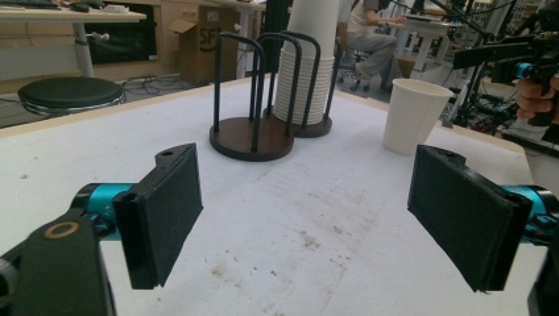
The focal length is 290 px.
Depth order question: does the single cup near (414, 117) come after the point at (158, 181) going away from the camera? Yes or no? Yes.
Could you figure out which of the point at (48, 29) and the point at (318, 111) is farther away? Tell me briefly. My answer is the point at (48, 29).
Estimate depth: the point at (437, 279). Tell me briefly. Looks like 0.214 m.
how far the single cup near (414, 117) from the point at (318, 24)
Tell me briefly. roughly 0.171 m
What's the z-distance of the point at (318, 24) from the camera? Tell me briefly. Close to 0.358 m.
